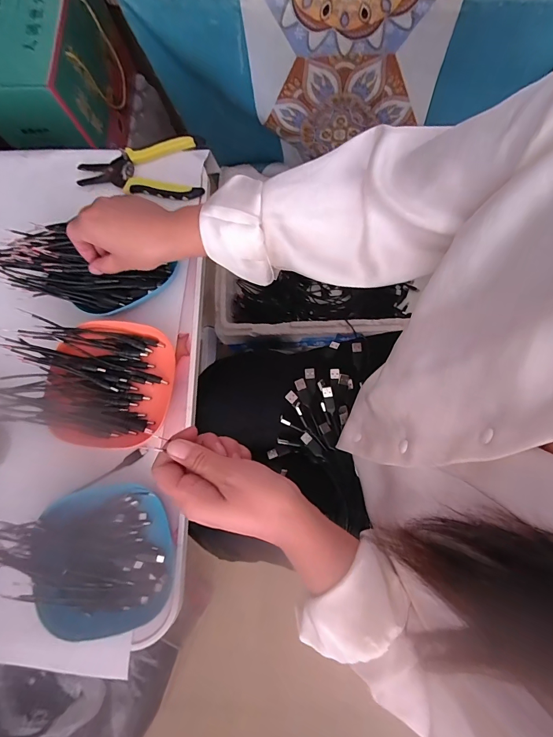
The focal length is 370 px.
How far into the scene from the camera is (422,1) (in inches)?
20.48

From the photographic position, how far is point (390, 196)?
30.1cm

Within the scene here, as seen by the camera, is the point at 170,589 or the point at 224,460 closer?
the point at 224,460

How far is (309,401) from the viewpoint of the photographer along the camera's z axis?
44.9 cm

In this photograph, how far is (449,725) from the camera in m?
0.231

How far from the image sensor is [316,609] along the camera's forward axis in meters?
0.271

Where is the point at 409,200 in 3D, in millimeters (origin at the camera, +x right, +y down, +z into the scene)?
(109, -136, 292)

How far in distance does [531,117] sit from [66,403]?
1.547 feet

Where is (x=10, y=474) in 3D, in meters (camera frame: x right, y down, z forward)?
(-0.297, 0.119, 0.432)

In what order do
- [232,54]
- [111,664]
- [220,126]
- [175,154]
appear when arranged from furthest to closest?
[220,126] → [232,54] → [175,154] → [111,664]

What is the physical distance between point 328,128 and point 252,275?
0.504 m

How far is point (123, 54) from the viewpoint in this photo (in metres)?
0.837

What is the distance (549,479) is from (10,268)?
531 mm

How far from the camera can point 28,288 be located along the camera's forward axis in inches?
16.92

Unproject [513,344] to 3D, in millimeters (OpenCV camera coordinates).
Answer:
(138, -14, 203)

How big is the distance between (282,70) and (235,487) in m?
0.694

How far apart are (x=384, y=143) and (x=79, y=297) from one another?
0.361 metres

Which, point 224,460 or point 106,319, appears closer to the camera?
point 224,460

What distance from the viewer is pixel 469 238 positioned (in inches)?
9.64

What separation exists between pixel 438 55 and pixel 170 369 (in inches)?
25.98

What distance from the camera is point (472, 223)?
0.243m

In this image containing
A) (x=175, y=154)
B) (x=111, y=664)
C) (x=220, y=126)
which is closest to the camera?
(x=111, y=664)

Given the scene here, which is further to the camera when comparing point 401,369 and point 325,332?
point 325,332
